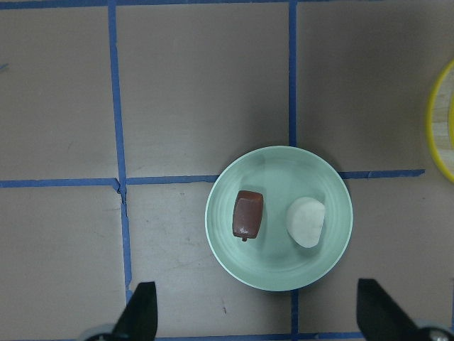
- With respect to the gripper, is the pale green plate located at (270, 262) located on the left or on the right?
- right
- What's the along-axis gap between the gripper tips and the pale green plate?
- 0.298 metres
